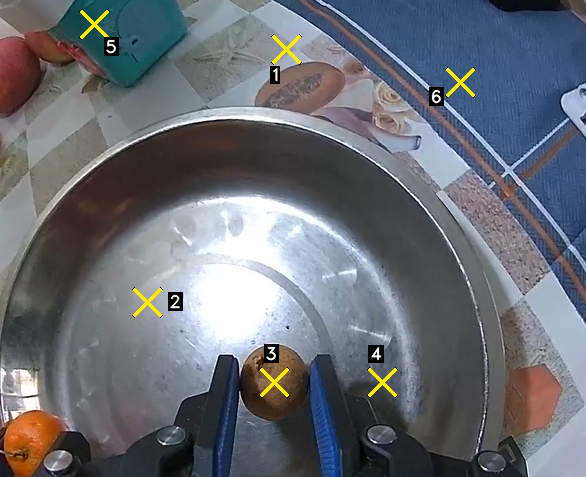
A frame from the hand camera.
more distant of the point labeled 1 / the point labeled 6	point labeled 1
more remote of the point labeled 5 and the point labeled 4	point labeled 5
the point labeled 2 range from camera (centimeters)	17
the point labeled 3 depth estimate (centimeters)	12
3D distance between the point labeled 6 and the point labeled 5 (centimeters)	22
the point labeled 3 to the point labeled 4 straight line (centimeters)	5
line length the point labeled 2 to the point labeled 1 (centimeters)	17
